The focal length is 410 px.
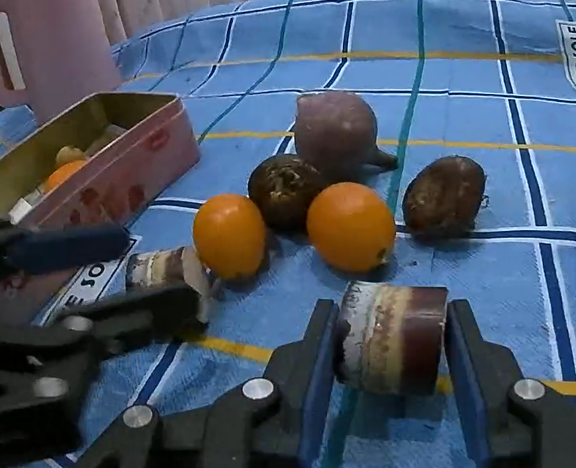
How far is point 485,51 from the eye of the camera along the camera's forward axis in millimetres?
317

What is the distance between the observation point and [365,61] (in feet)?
1.189

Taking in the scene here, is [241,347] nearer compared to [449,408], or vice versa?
[449,408]

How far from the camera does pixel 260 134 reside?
0.289 metres

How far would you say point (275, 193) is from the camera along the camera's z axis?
183mm

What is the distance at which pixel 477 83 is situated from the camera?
288mm

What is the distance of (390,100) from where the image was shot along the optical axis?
0.957ft

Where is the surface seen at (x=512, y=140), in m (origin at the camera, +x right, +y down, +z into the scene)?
(0.137, -0.058, 0.219)

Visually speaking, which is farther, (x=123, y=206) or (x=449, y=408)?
(x=123, y=206)

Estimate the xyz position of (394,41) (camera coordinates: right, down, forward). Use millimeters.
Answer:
(98, -190, 358)

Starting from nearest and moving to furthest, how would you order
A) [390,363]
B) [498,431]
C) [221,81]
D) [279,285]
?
[498,431]
[390,363]
[279,285]
[221,81]

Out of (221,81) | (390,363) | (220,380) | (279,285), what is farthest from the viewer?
(221,81)

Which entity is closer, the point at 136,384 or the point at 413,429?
the point at 413,429

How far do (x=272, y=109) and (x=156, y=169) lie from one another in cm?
11.2

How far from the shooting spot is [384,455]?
0.364 ft

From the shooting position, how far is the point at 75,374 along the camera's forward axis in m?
0.093

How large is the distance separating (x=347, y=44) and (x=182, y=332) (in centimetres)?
32.9

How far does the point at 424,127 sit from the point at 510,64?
14.1 cm

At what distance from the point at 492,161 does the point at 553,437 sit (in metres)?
0.186

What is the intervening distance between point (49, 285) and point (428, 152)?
0.242 metres

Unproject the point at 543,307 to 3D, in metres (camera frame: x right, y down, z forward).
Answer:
(0.097, 0.030, 0.133)

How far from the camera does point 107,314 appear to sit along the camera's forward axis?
0.119 m
